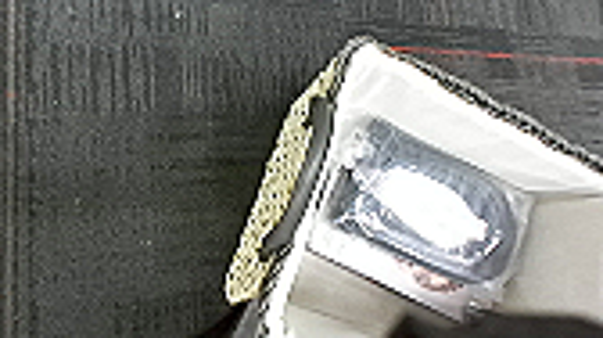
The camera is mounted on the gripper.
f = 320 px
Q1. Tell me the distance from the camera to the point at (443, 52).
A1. 21.5 in

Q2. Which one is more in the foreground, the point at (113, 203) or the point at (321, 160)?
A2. The point at (321, 160)

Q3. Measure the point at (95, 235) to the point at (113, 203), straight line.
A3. 1.5 in

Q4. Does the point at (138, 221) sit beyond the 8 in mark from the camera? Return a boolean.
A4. True

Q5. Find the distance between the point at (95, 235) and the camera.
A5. 14.0 in

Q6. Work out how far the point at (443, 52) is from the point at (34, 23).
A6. 22.9 in

